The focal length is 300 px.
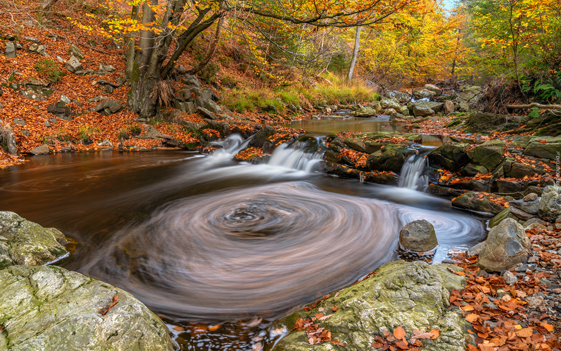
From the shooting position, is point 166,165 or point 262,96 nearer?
point 166,165

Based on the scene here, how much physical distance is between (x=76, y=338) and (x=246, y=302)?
1.73 m

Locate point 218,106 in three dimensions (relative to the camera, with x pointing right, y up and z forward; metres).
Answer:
(-2.78, 3.12, 13.53)

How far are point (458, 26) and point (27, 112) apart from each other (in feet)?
108

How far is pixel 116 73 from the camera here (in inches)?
531

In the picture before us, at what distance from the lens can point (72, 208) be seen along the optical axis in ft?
20.0

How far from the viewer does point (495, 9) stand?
11.3 m

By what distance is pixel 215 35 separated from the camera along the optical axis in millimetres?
13203

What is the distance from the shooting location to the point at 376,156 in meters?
8.30

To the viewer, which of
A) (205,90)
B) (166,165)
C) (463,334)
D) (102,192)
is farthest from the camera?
(205,90)

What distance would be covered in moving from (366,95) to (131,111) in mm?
18381

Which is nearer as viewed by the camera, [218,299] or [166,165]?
[218,299]

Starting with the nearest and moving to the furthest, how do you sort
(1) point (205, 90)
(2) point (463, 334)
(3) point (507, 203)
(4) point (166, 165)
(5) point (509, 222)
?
1. (2) point (463, 334)
2. (5) point (509, 222)
3. (3) point (507, 203)
4. (4) point (166, 165)
5. (1) point (205, 90)

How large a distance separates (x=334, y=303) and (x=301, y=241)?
2.11 metres

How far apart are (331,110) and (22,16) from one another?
16957mm

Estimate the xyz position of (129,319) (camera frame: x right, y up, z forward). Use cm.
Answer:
(-120, -114, 238)

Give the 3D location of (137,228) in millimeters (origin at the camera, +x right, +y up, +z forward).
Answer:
(-2570, -953, 5402)

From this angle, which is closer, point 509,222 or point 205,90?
point 509,222

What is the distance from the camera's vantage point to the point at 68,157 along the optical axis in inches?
382

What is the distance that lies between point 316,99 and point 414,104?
637 centimetres

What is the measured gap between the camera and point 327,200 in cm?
705

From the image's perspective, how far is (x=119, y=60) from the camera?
1435 centimetres

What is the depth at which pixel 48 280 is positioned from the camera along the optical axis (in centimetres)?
270
